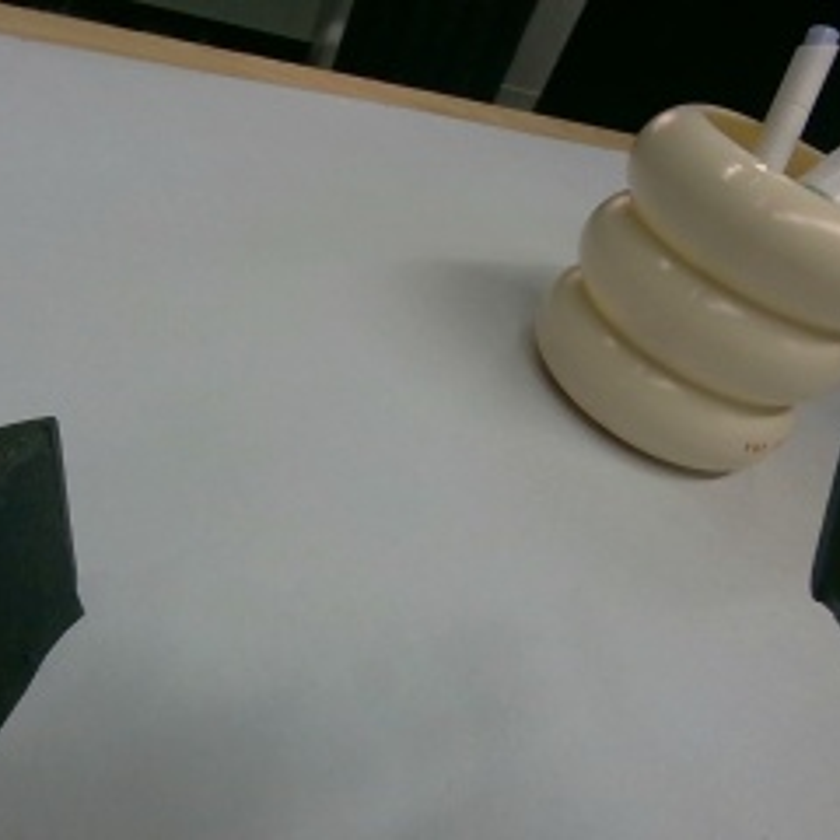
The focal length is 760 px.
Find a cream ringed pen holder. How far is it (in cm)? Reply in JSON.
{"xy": [726, 292], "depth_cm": 23.2}
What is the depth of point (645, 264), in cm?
24.3
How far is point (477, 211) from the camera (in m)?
0.382
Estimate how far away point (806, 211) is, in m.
0.214
